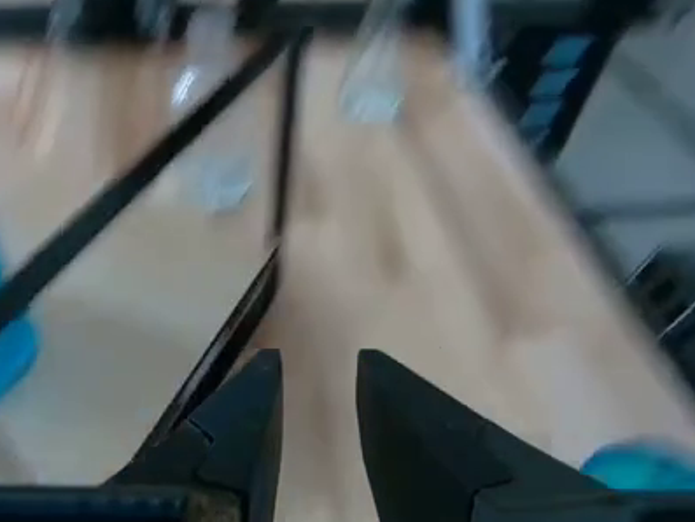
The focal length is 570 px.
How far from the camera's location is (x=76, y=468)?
9.33 inches

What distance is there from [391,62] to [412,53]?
0.037 metres

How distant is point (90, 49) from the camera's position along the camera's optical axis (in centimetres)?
58.4

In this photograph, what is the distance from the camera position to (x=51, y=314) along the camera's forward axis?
0.291 m

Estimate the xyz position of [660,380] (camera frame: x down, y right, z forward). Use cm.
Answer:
(7.5, 19.4, 37.8)

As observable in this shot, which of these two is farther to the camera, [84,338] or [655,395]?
[655,395]

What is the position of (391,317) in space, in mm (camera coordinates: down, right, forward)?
(38, 28, 383)

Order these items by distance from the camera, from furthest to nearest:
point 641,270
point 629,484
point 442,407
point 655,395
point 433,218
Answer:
point 433,218 > point 641,270 > point 655,395 > point 629,484 > point 442,407

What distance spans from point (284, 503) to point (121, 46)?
52.0 cm

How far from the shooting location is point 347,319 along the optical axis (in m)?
0.376

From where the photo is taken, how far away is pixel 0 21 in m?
0.587

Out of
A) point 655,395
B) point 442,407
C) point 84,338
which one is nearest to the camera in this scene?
point 442,407

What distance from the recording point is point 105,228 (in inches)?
6.21

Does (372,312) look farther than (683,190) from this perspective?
No

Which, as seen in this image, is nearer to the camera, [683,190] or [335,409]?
[335,409]

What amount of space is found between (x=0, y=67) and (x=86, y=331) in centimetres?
40.8

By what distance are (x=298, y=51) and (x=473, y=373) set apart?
0.718ft

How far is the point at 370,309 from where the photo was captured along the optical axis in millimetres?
385

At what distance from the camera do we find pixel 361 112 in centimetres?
55.7

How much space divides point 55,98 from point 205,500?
577 mm

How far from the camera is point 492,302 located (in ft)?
1.331

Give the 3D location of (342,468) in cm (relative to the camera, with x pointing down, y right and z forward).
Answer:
(11.2, -0.3, 30.4)

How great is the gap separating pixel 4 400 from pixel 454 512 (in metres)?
0.261
